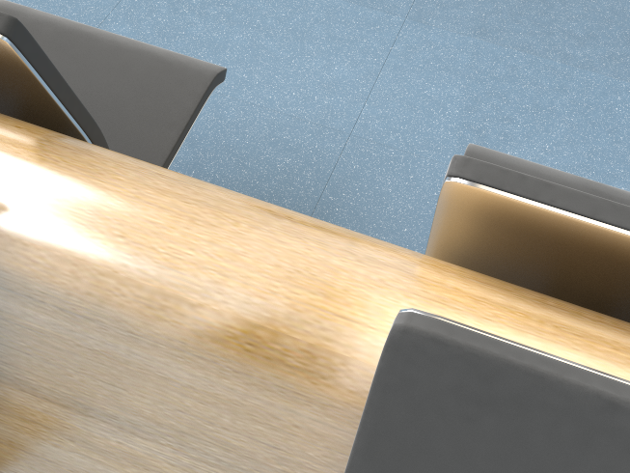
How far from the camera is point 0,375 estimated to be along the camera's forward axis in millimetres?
966

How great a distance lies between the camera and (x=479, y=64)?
2.26 m

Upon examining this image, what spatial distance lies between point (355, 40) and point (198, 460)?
1571 mm

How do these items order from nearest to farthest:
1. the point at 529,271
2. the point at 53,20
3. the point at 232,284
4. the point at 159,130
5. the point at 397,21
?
the point at 232,284 → the point at 529,271 → the point at 159,130 → the point at 53,20 → the point at 397,21

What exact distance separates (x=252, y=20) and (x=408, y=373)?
5.75 feet

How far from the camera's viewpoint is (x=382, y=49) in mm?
2267

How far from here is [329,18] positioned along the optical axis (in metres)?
2.33

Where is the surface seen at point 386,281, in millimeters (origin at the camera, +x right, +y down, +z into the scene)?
(70, 44, 847)

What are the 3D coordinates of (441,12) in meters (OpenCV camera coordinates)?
(0.36, -0.63, 2.38)

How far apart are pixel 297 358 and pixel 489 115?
1.46m

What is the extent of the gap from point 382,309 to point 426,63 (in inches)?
60.3

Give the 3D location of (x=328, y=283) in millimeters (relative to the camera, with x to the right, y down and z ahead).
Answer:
(13, 46, 841)

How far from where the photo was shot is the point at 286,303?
834 millimetres

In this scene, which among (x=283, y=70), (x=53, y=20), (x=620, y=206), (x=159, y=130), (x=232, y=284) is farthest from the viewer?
(x=283, y=70)

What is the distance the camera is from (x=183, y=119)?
150cm

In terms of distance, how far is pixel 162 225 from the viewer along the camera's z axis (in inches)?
34.2

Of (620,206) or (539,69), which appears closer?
(620,206)

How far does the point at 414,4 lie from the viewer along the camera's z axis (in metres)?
2.40

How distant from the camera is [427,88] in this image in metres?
2.19

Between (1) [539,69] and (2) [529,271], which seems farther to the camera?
(1) [539,69]

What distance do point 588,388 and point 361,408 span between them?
236 mm
